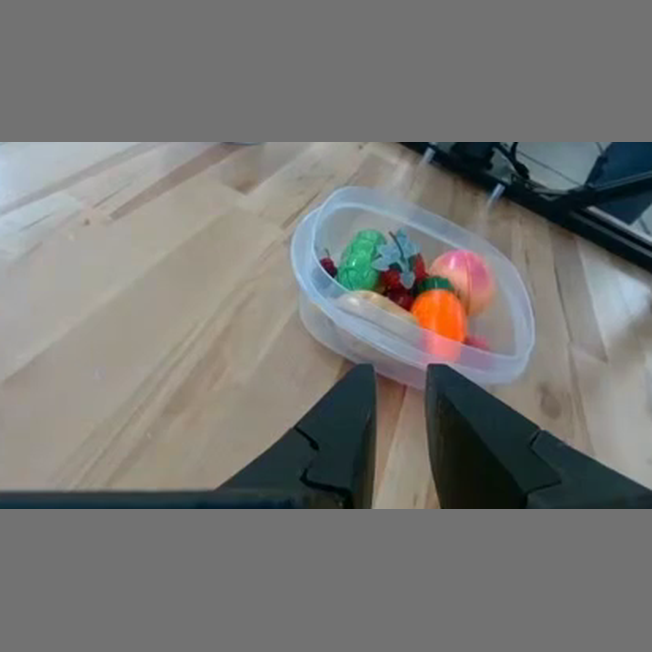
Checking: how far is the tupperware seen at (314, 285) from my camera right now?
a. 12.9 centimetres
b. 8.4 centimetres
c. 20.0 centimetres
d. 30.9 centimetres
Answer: d
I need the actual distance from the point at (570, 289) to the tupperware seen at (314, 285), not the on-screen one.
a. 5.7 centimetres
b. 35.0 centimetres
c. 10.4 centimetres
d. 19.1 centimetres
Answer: b
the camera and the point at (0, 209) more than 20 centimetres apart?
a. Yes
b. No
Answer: a
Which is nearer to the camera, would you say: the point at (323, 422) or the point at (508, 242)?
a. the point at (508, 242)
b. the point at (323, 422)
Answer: b
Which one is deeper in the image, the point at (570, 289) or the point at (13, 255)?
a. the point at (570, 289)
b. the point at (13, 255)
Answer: a
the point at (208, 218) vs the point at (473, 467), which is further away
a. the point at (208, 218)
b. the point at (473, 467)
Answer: a
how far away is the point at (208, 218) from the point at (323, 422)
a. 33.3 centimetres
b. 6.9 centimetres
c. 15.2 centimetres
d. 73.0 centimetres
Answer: a
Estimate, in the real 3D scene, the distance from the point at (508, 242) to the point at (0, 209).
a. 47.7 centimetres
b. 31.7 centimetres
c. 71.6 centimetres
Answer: a
